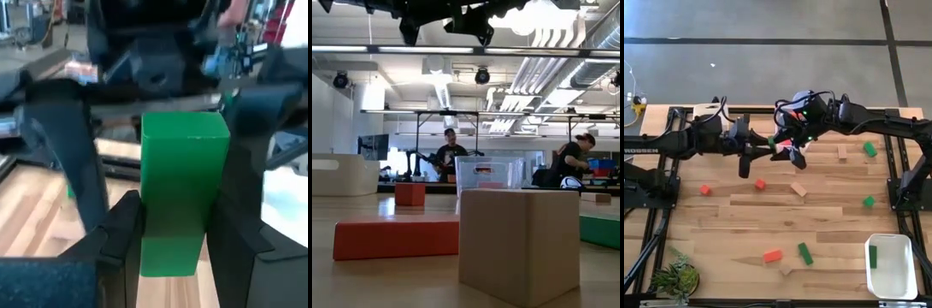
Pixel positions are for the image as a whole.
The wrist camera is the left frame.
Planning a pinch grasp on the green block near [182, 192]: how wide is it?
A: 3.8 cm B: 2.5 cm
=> B
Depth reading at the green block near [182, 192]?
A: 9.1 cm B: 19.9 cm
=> A
